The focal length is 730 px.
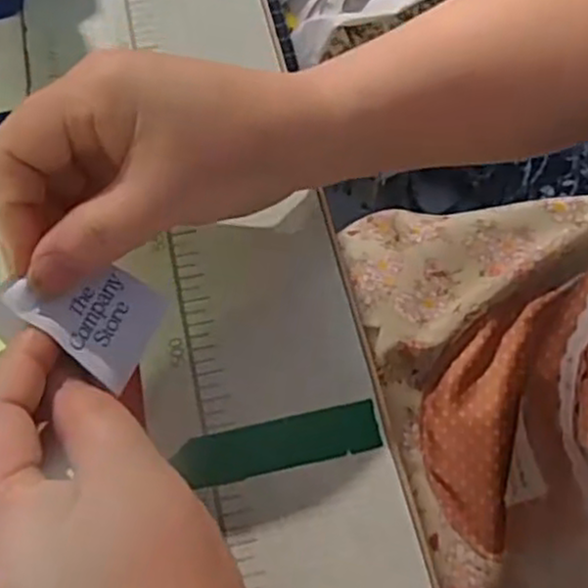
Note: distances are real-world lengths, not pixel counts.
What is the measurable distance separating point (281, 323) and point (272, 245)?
0.109ft

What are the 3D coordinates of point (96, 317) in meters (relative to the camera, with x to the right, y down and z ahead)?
(-0.066, 0.008, 0.242)

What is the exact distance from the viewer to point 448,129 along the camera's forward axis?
0.299 m

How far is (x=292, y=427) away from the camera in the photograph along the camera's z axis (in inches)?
10.98

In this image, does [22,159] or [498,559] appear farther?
[498,559]

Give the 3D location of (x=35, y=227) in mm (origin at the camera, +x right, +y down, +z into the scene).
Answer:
(-82, -21, 224)

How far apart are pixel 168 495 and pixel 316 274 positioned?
120 millimetres

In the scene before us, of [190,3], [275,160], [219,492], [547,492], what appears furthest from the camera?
[547,492]

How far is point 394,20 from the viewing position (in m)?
0.608

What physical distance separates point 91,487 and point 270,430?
0.089 meters

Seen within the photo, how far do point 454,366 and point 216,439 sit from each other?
7.94 inches

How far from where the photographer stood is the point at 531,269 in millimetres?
438

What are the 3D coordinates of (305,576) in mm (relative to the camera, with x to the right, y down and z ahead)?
(3, 94, 265)

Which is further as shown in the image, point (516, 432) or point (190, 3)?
point (516, 432)

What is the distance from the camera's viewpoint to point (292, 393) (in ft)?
0.930

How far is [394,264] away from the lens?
0.486 m

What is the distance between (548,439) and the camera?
41.0 cm

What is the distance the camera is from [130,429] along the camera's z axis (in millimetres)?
219

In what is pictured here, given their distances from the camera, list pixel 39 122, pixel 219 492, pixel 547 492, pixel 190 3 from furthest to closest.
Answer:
pixel 547 492
pixel 190 3
pixel 219 492
pixel 39 122

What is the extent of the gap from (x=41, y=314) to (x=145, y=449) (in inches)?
2.09

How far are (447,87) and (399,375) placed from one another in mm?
211

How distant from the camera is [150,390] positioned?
0.278 m

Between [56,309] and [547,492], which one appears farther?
[547,492]
